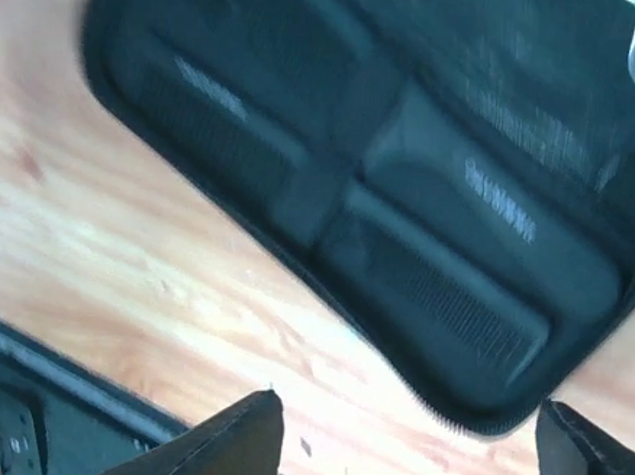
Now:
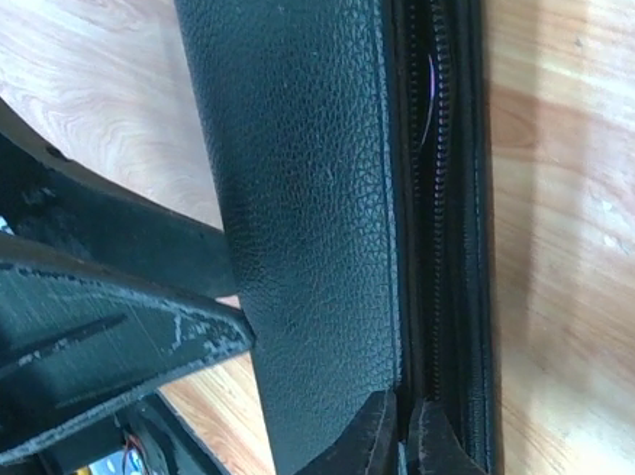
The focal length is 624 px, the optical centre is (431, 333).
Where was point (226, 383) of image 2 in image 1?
[163, 276]
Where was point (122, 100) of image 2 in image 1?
out of view
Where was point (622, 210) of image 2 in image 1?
out of view
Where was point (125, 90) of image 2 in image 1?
out of view
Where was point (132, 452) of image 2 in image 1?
out of view
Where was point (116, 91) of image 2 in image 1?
out of view
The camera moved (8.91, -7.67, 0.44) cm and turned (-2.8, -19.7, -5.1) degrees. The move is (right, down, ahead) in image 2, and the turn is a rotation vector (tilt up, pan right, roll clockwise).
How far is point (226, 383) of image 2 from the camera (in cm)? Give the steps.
In image 1: (163, 276)
Lens distortion: small
Without the rotation = (163, 276) rotated by (2.8, 19.7, 5.1) degrees = (398, 238)
Parallax in x = 398 - 226 = 172 px
Pixels from centre = 398 - 431 = -33 px
Depth = (focal length * move right - pixels from centre * move ahead) / parallax = (624 * 8.91 - (-33) * 0.44) / 172 = (5559.84 - (-14.52)) / 172 = 5574.36 / 172 = 32.4 cm
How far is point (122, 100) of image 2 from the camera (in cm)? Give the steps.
In image 1: out of view, so can't triangulate
Depth by eye: about 28.9 cm
